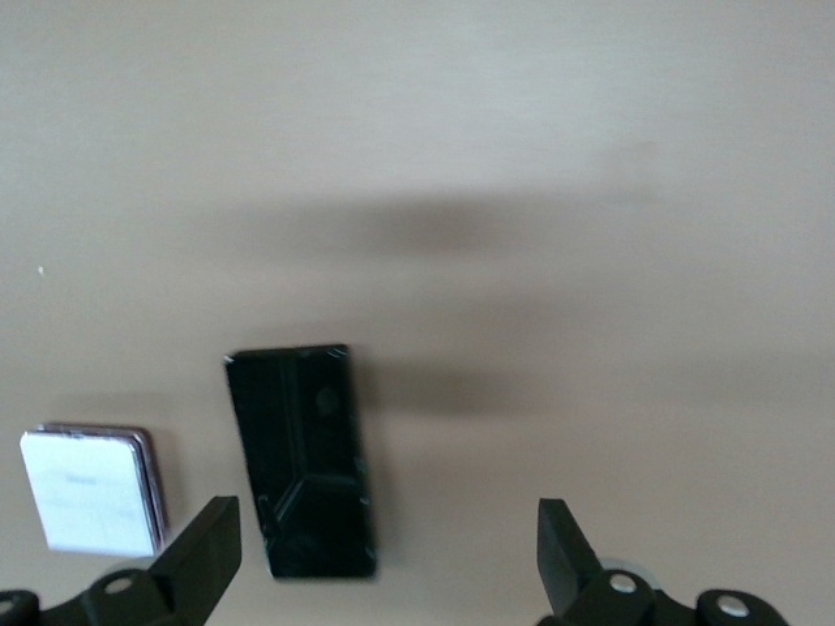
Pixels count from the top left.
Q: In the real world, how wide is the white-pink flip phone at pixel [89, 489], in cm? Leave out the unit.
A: 8.3
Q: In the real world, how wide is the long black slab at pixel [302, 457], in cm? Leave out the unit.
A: 7.2
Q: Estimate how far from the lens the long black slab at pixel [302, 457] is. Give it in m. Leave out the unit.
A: 0.300
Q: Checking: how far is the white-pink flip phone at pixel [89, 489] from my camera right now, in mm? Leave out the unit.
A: 322
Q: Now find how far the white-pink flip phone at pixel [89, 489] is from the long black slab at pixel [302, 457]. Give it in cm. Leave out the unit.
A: 14.7
